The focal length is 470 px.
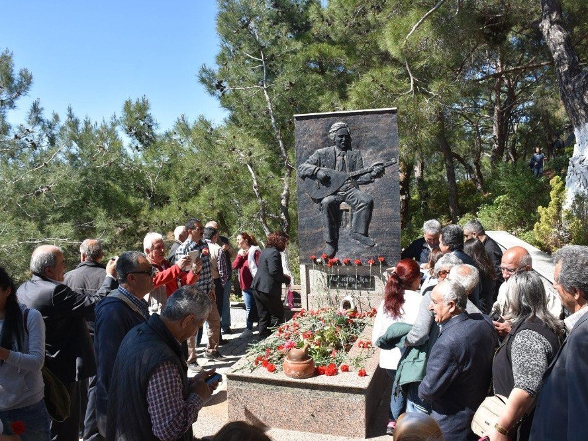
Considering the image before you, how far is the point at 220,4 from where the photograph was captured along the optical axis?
10.4 meters

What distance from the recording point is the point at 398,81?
357 inches

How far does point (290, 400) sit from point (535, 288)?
2.01 m

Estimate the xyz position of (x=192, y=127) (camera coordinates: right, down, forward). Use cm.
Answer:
(-249, -228, 1142)

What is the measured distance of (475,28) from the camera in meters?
9.10

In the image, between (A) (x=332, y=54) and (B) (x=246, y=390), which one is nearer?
(B) (x=246, y=390)

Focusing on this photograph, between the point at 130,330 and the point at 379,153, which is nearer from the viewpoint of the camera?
the point at 130,330

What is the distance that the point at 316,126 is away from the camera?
649cm

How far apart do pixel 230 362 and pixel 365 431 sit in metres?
2.33

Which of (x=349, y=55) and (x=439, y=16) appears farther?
(x=349, y=55)

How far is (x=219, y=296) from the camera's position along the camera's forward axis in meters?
6.15

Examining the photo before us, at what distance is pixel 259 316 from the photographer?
6083 mm

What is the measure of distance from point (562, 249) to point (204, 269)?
3827 millimetres

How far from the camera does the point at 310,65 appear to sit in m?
11.5

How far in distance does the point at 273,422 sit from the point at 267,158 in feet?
25.5

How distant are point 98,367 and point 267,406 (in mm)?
1496

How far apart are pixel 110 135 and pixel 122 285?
9.36 metres

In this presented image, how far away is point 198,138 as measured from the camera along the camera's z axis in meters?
11.0

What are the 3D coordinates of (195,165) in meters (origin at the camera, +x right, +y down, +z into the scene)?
(-2.33, -1.29, 10.97)

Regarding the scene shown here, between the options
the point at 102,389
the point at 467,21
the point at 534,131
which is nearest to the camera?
the point at 102,389

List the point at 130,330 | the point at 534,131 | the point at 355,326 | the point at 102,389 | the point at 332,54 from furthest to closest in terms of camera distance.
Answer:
the point at 534,131 → the point at 332,54 → the point at 355,326 → the point at 102,389 → the point at 130,330

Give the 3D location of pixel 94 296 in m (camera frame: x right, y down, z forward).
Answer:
(-1.35, 0.51, 3.15)

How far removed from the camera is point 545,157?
2154 cm
